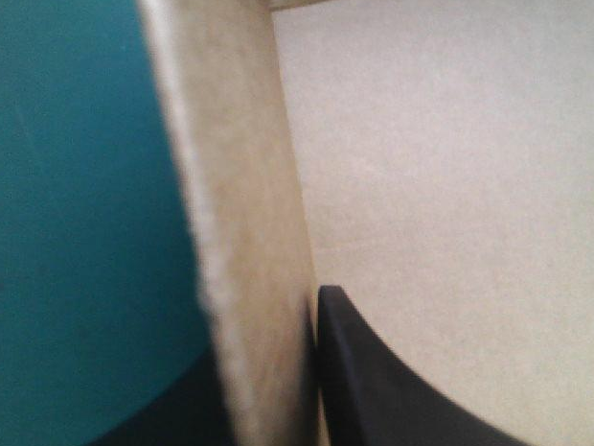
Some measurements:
Operator: How much distance separates the camera from point (138,96) (cm)? No need to be exact. Tell me briefly.
Robot: Close to 15 centimeters.
Operator: How much distance separates the camera from point (194,390) (cm)? No need to be exact. Tell me briefly.
Robot: Close to 7 centimeters.
Operator: How much distance separates the camera from point (38,247) (cm)? No need to be exact. Tell me briefly.
Robot: Close to 16 centimeters.
Operator: How much distance separates the camera from point (82,149) (cm)? No need to be exact. Tell me briefly.
Robot: Close to 15 centimeters.
Operator: How much distance separates the camera from point (133,295) (cm)? No need to be exact. Tell me briefly.
Robot: Close to 17 centimeters.
